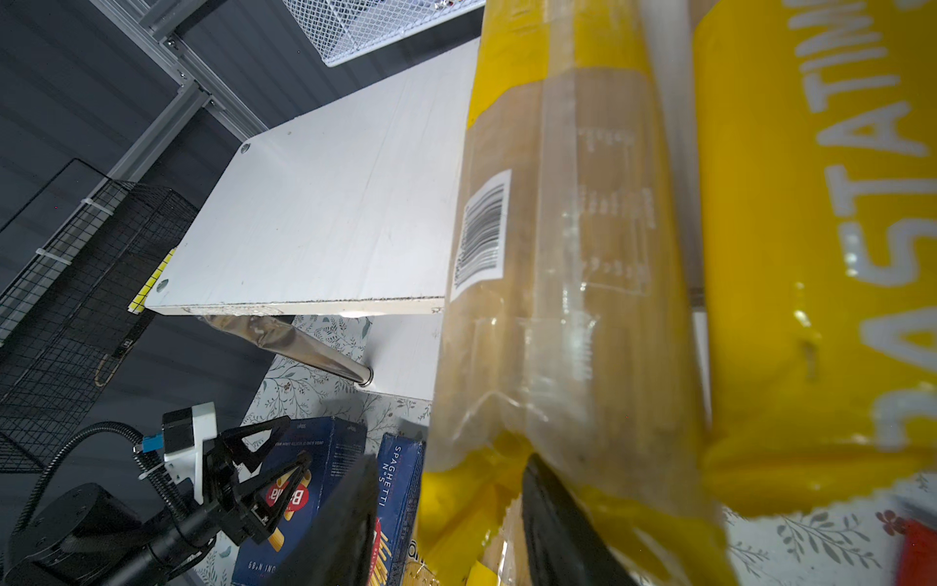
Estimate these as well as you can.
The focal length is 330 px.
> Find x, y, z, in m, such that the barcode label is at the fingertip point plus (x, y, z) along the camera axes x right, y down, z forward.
(0.010, -0.059, 0.007)
